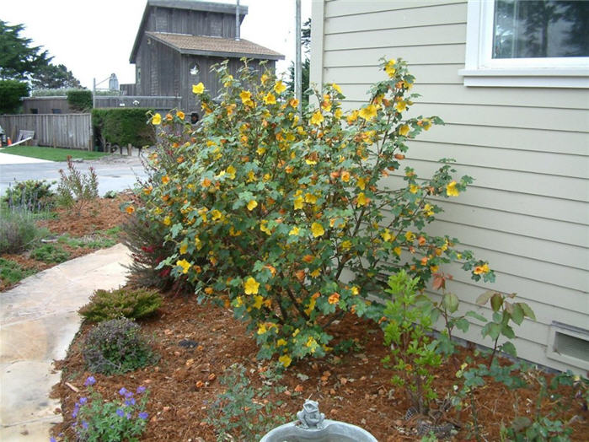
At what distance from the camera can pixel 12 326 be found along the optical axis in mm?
4135

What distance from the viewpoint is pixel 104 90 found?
26.5 meters

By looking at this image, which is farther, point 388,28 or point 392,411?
point 388,28

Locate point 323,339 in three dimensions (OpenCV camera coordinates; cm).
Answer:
(16, 64, 301)

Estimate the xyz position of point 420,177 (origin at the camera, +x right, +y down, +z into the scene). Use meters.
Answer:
(0.88, -0.30, 3.86)

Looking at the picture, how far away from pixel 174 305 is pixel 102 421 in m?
1.98

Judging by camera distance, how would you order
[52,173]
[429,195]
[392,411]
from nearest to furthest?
[392,411]
[429,195]
[52,173]

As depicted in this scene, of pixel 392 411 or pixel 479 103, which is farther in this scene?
pixel 479 103

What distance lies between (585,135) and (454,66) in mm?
941

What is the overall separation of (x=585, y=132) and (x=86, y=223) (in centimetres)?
614

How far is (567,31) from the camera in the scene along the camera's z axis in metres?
3.14

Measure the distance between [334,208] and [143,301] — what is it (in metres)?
1.93

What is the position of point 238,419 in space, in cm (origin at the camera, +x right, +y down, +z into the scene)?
(-28, 99, 277)

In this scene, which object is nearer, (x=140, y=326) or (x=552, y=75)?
(x=552, y=75)

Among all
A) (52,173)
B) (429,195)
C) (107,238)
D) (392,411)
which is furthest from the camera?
(52,173)

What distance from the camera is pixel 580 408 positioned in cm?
287

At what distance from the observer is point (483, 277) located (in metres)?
3.22

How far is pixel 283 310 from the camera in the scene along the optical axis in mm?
3305

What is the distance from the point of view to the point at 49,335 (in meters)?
4.01

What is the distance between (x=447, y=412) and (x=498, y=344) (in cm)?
92

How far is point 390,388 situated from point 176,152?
2.04 metres

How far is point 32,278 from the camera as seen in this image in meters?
5.25

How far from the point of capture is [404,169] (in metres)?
3.95
